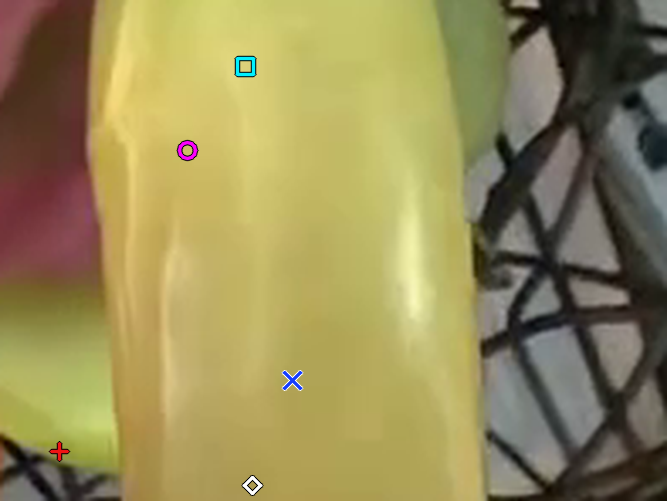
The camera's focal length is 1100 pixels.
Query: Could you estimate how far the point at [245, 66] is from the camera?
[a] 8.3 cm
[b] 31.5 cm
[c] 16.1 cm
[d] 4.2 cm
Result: a
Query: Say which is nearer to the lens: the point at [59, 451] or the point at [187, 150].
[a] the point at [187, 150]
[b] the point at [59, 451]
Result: a
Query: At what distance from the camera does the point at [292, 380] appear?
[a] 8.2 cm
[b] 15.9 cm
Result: a
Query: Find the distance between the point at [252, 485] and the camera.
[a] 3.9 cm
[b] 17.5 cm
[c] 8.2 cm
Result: c
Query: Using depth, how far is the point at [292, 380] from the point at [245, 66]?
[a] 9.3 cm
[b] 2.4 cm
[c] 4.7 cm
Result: b
